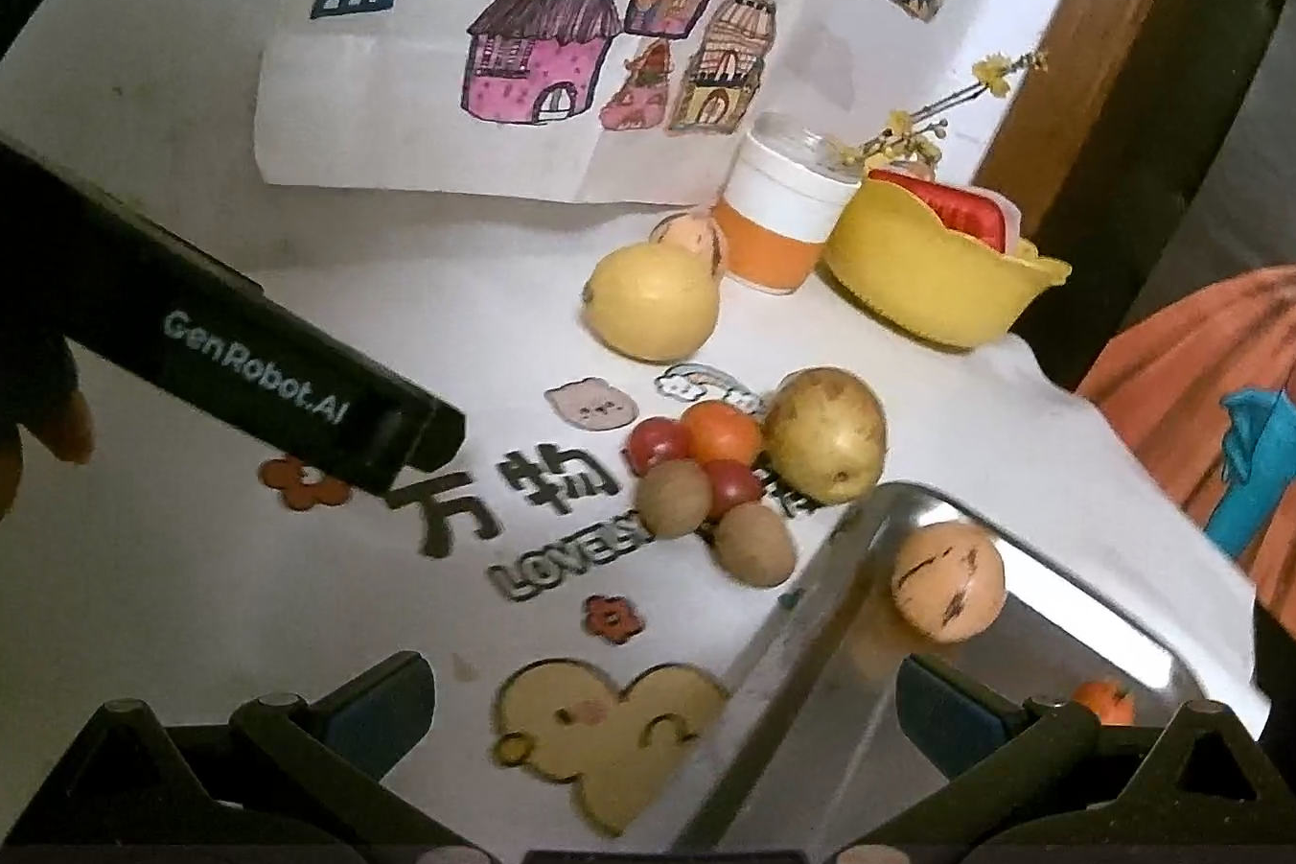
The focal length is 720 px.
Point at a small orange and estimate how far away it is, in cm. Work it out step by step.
Position in the image: (723, 432)
Opposite edges: (688, 430), (761, 435)
Size in the image = √((761 - 688)² + (435 - 430)²) = 73 px
True size ≈ 2.9 cm
Depth = focal length × true size / size in the image = 720 × 2.9 / 73 = 28.6 cm
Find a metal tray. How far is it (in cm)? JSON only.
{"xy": [808, 761], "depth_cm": 19.5}
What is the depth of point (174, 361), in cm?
8.6
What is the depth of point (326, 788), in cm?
6.5
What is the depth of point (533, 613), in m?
0.202
